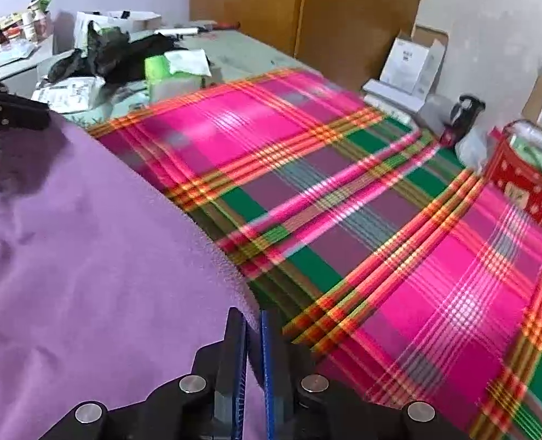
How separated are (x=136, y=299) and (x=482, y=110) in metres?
1.196

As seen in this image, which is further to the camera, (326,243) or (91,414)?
(326,243)

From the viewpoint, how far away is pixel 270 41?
3.088ft

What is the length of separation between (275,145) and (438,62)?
3.374 feet

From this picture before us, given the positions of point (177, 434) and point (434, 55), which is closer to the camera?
point (177, 434)

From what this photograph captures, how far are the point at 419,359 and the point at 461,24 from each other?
119.4cm

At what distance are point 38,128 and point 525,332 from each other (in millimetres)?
415

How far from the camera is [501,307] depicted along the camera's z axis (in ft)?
0.694

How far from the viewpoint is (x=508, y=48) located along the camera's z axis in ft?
2.562

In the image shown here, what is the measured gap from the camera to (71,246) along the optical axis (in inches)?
7.99

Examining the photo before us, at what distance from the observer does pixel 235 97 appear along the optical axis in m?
0.375

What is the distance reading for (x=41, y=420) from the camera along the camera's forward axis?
12.7 cm

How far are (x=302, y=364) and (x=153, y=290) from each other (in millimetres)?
126

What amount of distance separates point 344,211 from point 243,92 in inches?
8.38

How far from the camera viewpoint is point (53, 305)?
0.177 metres

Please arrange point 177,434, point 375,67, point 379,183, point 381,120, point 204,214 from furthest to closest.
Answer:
point 375,67
point 381,120
point 379,183
point 204,214
point 177,434

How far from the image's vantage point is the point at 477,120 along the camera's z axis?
39.23 inches

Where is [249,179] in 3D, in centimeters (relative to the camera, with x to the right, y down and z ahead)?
(-1.7, -3.4, 27.9)

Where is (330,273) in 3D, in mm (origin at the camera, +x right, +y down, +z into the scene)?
(40, 36, 223)

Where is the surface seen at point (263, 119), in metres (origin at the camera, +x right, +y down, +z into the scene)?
(-0.007, -0.106, 0.347)

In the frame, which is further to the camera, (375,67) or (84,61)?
(375,67)

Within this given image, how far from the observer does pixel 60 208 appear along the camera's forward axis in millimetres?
215

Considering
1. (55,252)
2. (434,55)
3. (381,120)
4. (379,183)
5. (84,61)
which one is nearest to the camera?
(55,252)
